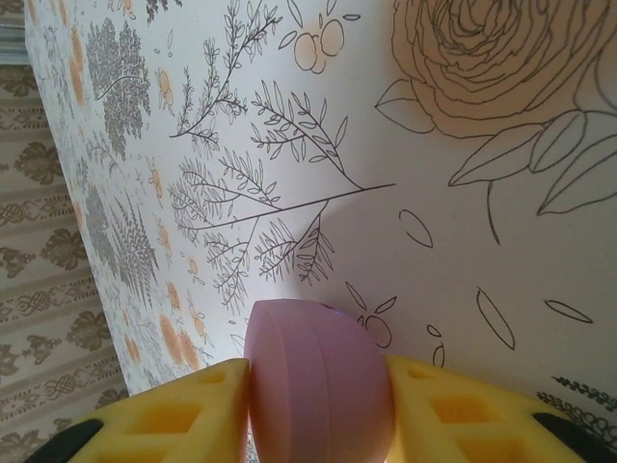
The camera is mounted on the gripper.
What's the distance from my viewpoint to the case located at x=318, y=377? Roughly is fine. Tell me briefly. Looking through the camera, the case located at x=318, y=377 is about 8 centimetres away.
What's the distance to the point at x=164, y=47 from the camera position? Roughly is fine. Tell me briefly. The distance between the lens and the point at x=164, y=47 is 17 centimetres.
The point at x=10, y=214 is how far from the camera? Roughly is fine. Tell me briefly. The point at x=10, y=214 appears at a camera distance of 57 centimetres.
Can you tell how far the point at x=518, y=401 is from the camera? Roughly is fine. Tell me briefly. From the viewpoint of this photo, the point at x=518, y=401 is 7 centimetres away.
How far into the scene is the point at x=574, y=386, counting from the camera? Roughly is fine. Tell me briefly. From the viewpoint of this photo, the point at x=574, y=386 is 7 centimetres away.
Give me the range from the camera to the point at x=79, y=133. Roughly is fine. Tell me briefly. Seen from the camera, the point at x=79, y=133 lies at a depth of 38 centimetres.
